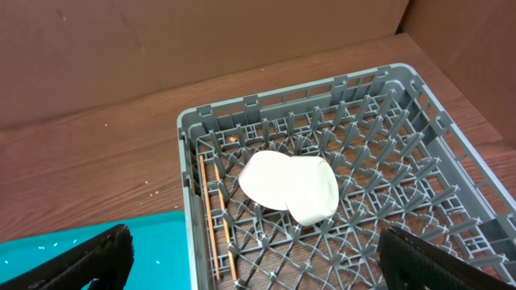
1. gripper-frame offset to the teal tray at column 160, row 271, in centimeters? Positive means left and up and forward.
[17.1, -32.5, 25.2]
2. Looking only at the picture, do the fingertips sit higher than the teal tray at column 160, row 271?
yes
